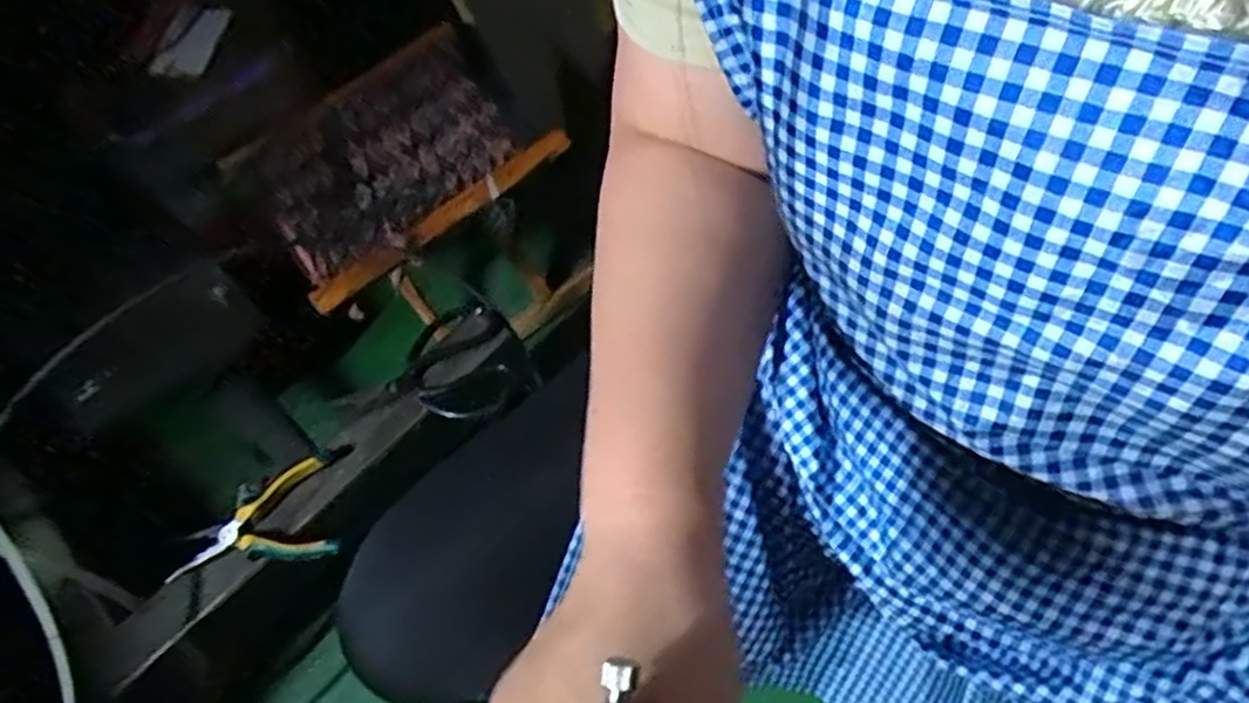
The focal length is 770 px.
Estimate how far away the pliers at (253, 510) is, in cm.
76.6
